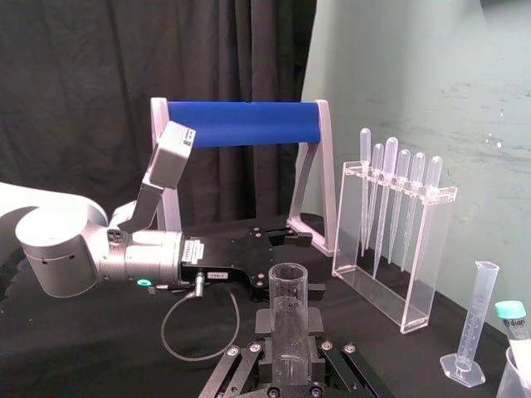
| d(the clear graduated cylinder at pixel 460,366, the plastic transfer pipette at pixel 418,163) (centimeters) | 23 |
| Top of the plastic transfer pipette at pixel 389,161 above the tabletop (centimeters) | 23 |
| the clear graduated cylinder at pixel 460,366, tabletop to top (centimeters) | 13 |
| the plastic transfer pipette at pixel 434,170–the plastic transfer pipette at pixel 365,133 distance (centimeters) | 12 |
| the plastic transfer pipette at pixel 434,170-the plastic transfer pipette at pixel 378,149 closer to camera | plastic transfer pipette at pixel 434,170 |
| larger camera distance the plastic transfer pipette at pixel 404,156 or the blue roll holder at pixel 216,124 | blue roll holder |
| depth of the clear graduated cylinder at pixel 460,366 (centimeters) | 36 |
